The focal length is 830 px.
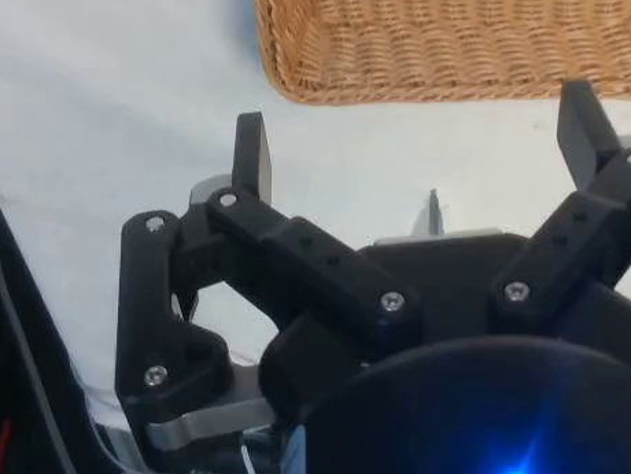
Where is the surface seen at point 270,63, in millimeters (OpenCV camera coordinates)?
(-29, -113, 546)

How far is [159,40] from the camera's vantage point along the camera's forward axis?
0.612 meters

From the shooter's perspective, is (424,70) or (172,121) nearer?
(424,70)

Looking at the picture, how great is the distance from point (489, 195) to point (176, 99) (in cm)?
27.8

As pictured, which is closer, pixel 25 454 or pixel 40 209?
pixel 40 209

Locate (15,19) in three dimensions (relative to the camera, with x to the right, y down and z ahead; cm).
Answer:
(-21.5, -15.6, 60.0)

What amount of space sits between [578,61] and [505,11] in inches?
2.38

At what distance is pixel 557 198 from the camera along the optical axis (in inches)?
28.52

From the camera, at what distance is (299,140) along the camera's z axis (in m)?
0.679

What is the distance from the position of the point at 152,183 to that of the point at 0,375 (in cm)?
63.2

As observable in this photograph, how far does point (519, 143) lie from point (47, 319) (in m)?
0.550

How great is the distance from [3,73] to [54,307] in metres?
0.281

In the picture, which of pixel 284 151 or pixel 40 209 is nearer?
pixel 284 151

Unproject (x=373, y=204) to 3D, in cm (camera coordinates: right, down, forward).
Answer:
(5.1, -2.9, 72.9)

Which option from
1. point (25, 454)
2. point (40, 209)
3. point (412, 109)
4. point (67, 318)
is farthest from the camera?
point (25, 454)

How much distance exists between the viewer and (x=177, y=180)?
712 mm

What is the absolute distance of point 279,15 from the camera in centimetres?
53.0

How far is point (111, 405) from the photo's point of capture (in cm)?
94.6

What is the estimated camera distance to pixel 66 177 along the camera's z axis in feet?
2.329

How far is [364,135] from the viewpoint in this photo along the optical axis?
674 millimetres

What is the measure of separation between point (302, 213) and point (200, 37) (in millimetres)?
192

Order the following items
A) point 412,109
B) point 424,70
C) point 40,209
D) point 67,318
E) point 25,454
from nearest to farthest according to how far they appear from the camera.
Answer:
point 424,70 < point 412,109 < point 40,209 < point 67,318 < point 25,454

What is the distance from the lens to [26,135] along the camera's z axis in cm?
67.6
